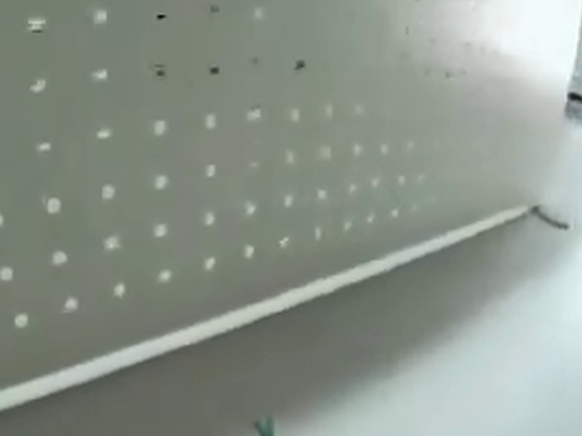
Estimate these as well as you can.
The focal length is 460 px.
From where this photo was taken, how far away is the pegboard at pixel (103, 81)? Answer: Approximately 17.1 cm
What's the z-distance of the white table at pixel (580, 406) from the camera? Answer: Approximately 22.6 cm
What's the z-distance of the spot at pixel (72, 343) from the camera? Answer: Approximately 20.7 cm
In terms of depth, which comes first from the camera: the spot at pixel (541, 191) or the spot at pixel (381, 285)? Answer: The spot at pixel (381, 285)
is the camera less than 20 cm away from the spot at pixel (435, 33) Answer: No
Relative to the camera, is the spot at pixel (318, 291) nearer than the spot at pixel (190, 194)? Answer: No
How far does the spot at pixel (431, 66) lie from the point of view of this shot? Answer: Approximately 29.5 cm
